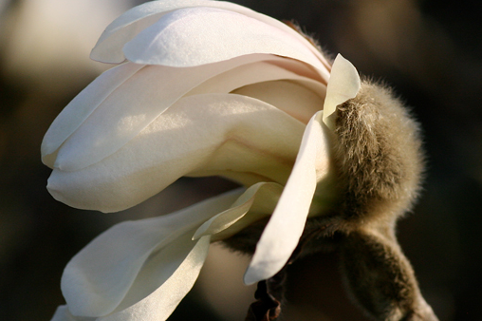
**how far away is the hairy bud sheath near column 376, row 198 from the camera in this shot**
Roughly 16.5cm.

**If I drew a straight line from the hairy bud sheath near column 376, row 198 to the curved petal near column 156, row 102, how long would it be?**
Roughly 3.1cm.

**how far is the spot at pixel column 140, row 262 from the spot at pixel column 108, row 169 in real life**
Roughly 1.3cm.

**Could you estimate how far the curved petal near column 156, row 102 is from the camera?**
Roughly 15.6cm.

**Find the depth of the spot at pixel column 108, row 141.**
Roughly 15.4cm.

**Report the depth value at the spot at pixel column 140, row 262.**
Roughly 16.0cm.

